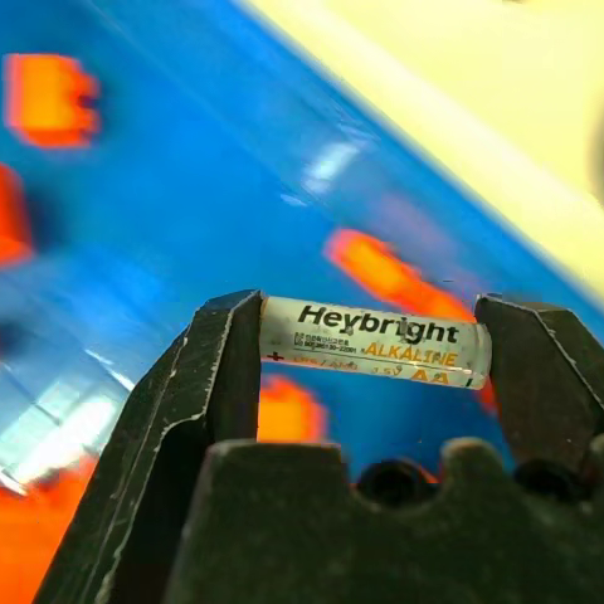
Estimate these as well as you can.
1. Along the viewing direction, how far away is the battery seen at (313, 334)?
Approx. 10.1 centimeters.
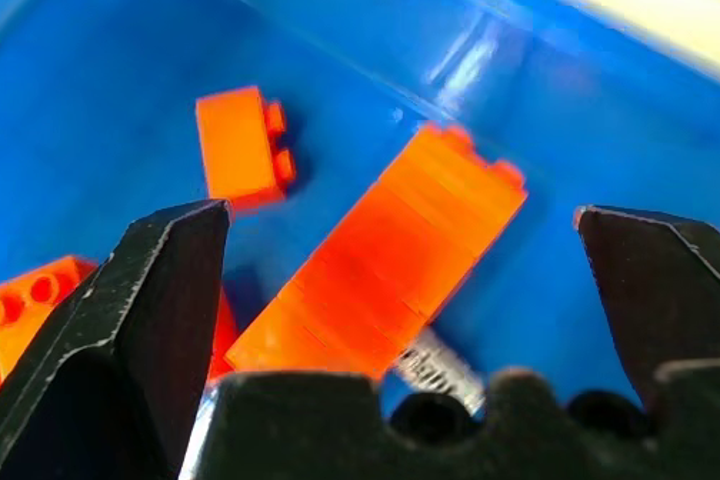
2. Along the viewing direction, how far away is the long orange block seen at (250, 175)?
Approx. 15.4 centimeters.
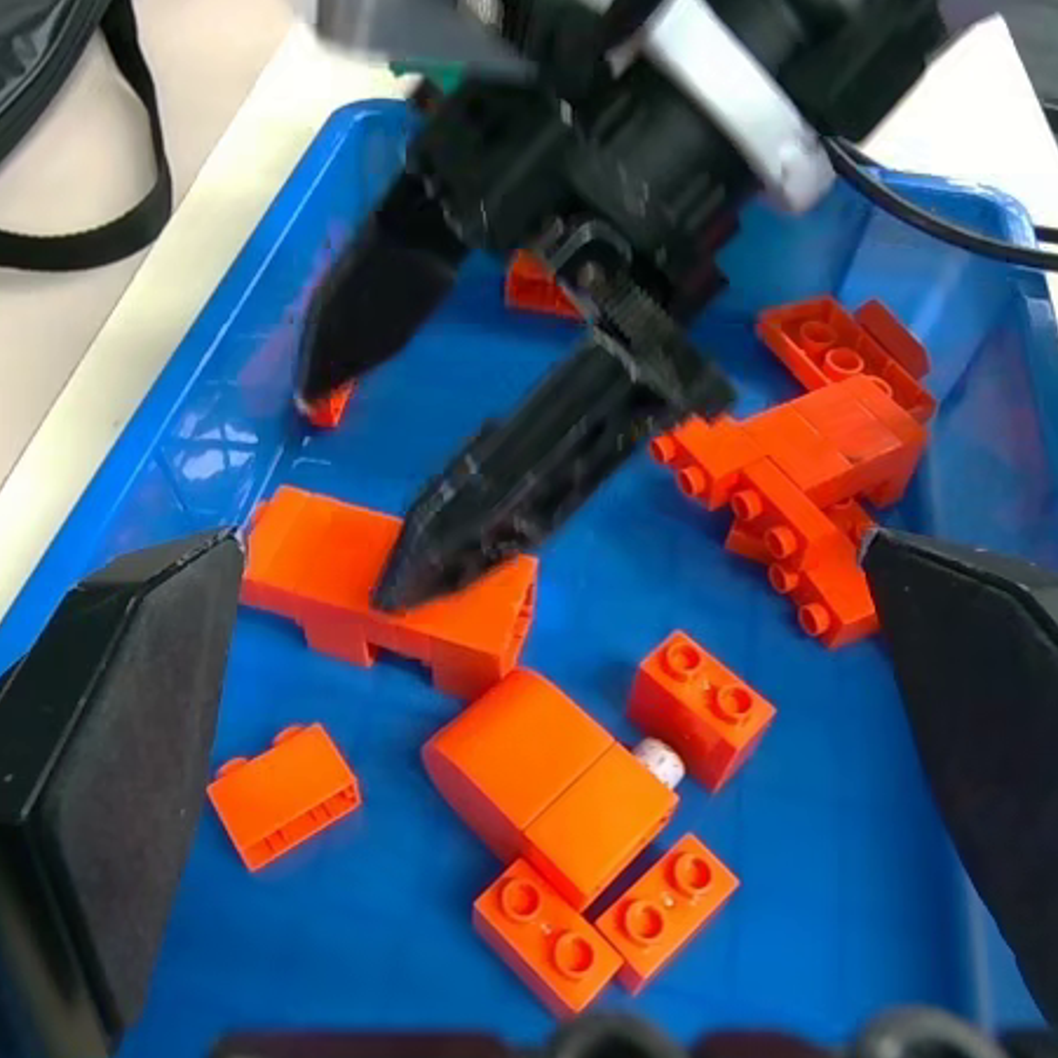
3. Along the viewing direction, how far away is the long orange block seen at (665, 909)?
Approx. 18.7 centimeters.
